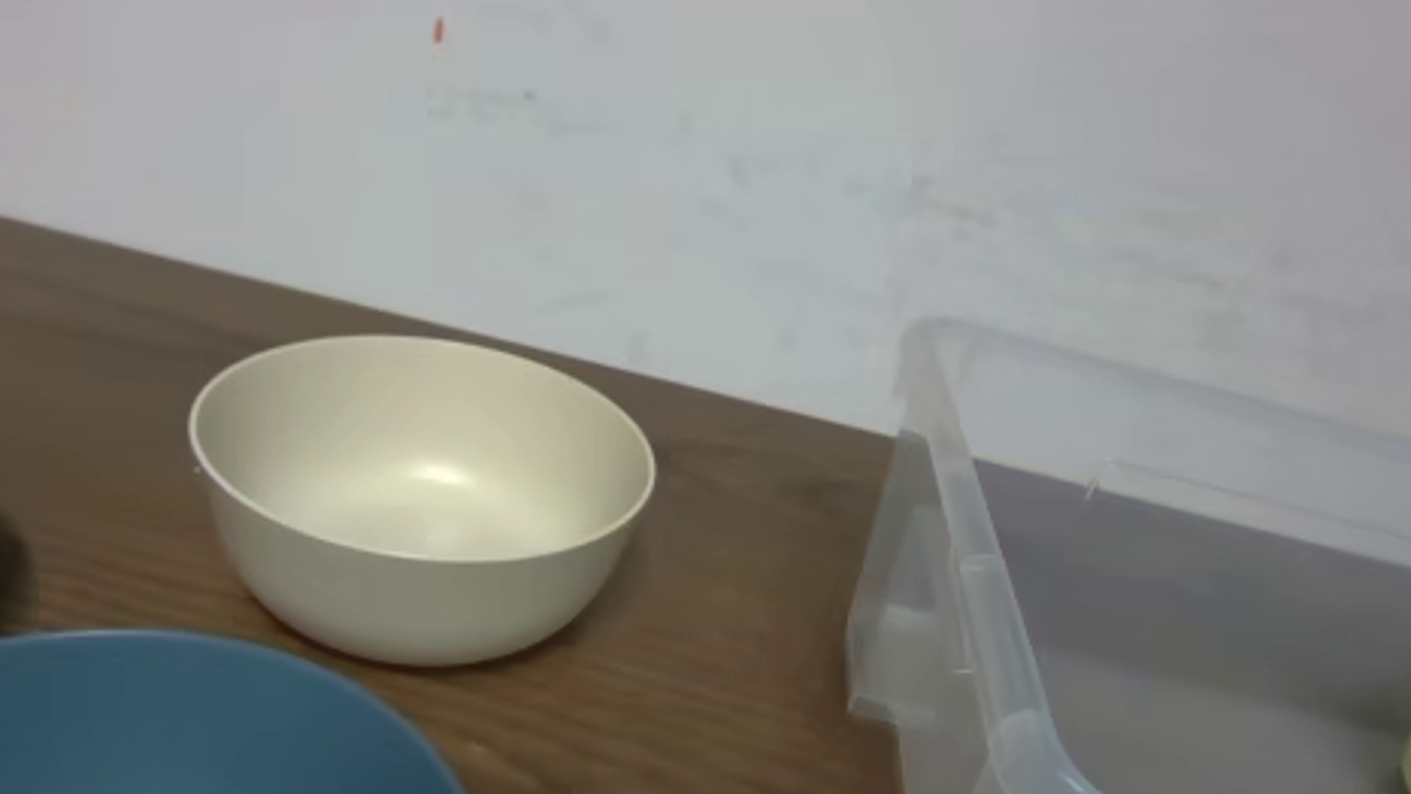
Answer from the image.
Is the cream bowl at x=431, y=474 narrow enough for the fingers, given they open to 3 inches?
No.
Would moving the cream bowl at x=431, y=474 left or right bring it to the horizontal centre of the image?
Right.
